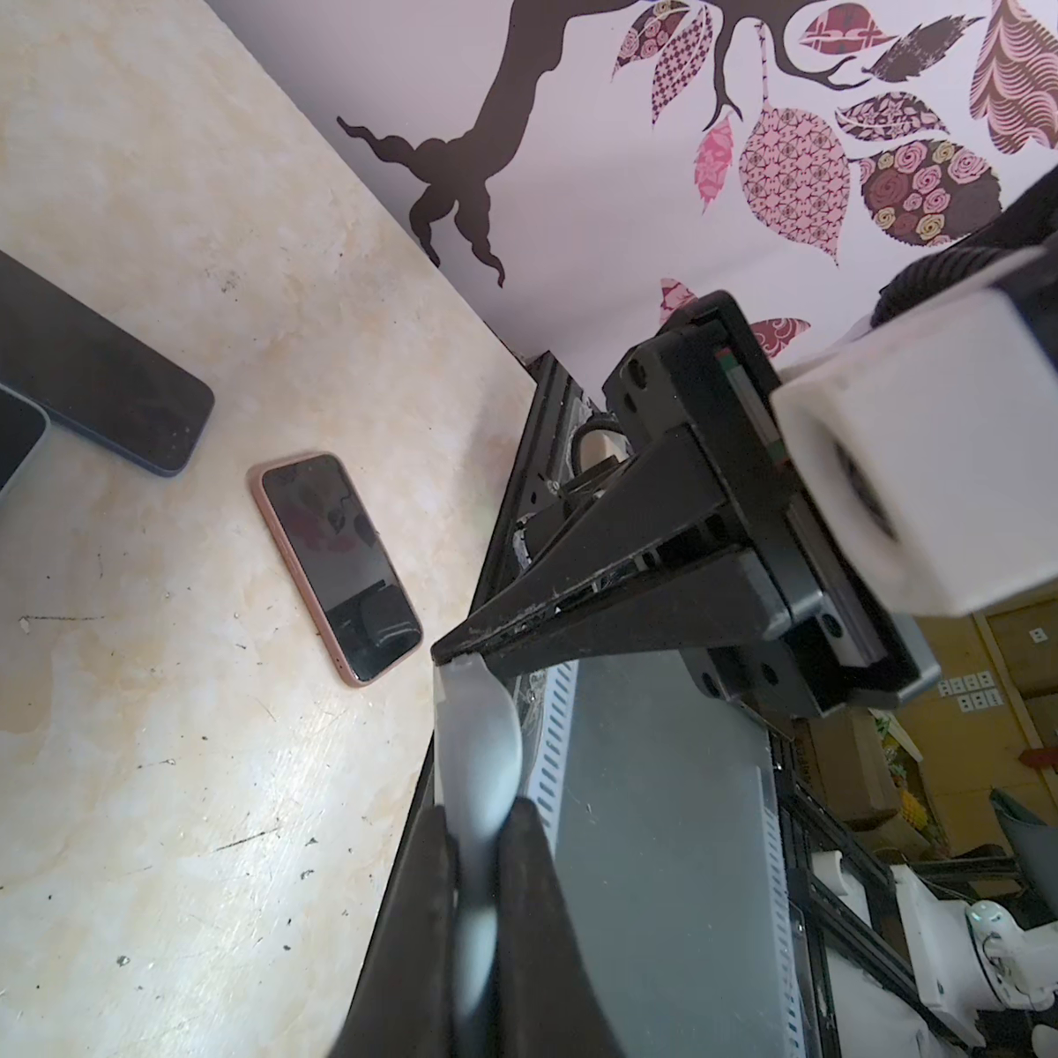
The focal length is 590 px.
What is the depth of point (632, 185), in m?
0.659
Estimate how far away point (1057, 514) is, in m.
0.066
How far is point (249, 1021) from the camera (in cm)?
27.5
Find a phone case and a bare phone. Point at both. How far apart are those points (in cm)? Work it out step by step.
Phone case: at (256, 475), depth: about 39.8 cm
Bare phone: at (331, 548), depth: about 40.5 cm
Gap across the image: about 6.8 cm
Depth gap = 40.5 - 39.8 = 0.7 cm
Total distance = sqrt(gap across the image^2 + depth gap^2) = sqrt(6.8^2 + 0.7^2) = 6.8 cm
